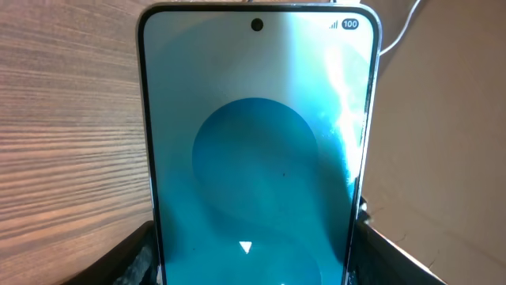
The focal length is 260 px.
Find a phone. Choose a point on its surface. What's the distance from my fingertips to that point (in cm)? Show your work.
Where the fingertips would meet: at (250, 233), depth: about 9.5 cm
Phone: at (258, 70), depth: about 7.7 cm
Ahead = object depth - fingertip depth = 7.7 - 9.5 = -1.8 cm
Right of the fingertips: about 0.3 cm
Down from the fingertips: about -5.6 cm
Total distance = sqrt(ahead^2 + right^2 + down^2) = sqrt((-1.8)^2 + 0.3^2 + (-5.6)^2) = 5.9 cm
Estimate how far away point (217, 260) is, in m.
0.094
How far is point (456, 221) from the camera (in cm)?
73.5
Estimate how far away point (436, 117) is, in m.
0.743
